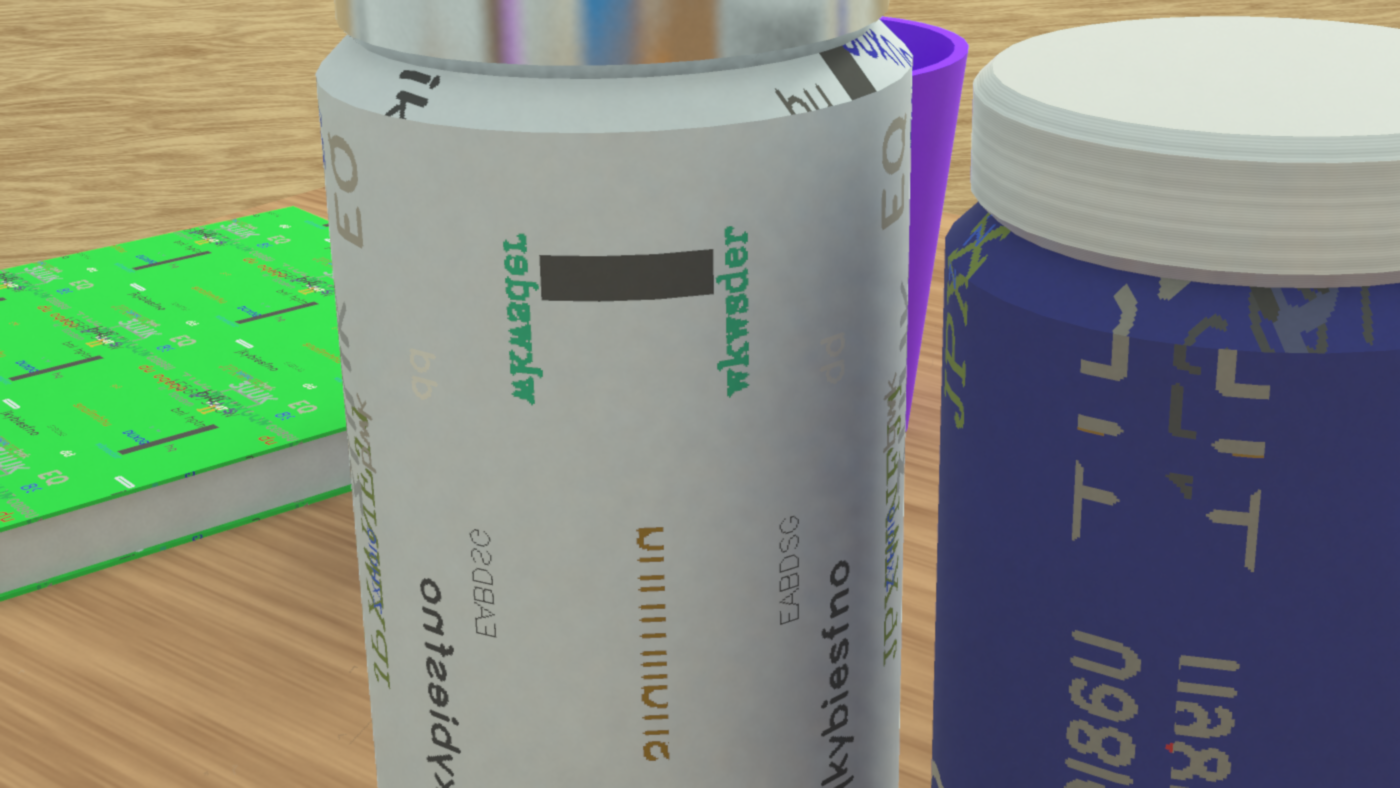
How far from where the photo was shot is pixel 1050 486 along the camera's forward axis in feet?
0.708

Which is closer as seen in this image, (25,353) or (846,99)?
(846,99)

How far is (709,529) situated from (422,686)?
4.7 cm

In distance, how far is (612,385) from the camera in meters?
0.246

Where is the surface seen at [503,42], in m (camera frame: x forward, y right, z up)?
(0.236, -0.022, 0.040)

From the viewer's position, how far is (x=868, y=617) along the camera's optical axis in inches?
10.89

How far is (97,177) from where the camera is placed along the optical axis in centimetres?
320.4

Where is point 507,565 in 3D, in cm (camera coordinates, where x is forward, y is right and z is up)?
(25.7, -2.4, -2.1)

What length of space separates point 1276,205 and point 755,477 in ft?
0.262

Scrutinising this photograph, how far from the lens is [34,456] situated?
440 mm

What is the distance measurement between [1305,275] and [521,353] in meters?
0.092

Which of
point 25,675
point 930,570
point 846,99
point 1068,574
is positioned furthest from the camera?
point 930,570

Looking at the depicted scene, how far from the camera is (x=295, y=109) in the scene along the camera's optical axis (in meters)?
3.217

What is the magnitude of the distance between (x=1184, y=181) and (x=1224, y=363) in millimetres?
18

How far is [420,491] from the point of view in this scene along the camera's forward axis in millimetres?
261

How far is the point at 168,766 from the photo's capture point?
0.353m

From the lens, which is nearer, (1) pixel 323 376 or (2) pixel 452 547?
(2) pixel 452 547

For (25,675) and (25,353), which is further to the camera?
(25,353)

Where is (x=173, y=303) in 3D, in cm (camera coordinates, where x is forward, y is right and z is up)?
(53.2, -13.4, 2.3)

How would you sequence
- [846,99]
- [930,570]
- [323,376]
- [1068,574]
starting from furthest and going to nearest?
[323,376]
[930,570]
[846,99]
[1068,574]

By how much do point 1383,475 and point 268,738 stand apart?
218mm

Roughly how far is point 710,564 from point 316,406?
22.6 centimetres

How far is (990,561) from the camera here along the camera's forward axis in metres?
0.227
